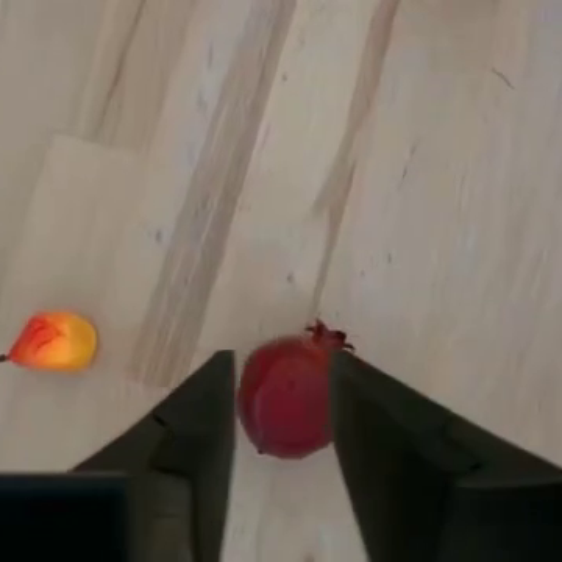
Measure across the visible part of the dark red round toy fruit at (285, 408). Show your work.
Physical size ≈ 4.8 cm
Edge pixels: (275, 457), (302, 333)
Size in pixels = √((302 - 275)² + (457 - 333)²) = 127 px
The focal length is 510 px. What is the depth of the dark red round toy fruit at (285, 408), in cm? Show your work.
Distance from the camera = focal length × physical size / size in pixels = 510 × 4.8 / 127 = 19.3 cm
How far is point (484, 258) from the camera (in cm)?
22.5
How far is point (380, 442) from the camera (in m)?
0.07
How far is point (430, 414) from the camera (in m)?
0.07
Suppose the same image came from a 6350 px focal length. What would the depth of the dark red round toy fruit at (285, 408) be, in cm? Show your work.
Distance from the camera = focal length × physical size / size in pixels = 6350 × 4.8 / 127 = 240.0 cm
